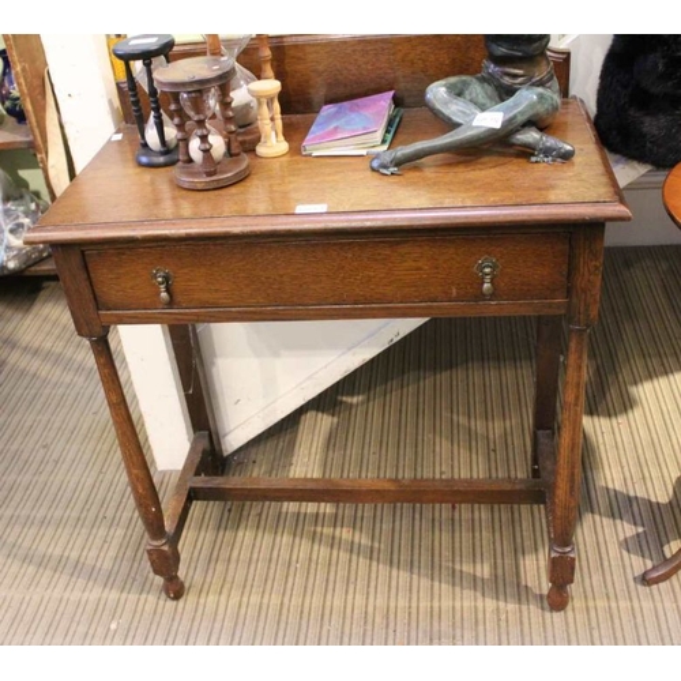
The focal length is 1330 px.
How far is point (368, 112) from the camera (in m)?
2.077
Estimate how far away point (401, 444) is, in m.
2.642
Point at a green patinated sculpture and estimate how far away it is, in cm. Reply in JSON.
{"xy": [493, 104], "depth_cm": 203.7}
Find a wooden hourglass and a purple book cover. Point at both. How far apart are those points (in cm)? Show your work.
Wooden hourglass: at (202, 124), depth ≈ 190.8 cm
Purple book cover: at (350, 120), depth ≈ 206.0 cm
Difference in the image plane ≈ 21.6 cm
Depth difference = 206.0 − 190.8 = 15.2 cm
Straight-line distance = √(difference in the image plane² + depth difference²) = √(21.6² + 15.2²) = 26.4 cm
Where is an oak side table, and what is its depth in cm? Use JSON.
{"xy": [382, 275], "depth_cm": 190.6}
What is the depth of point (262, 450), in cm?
266.3
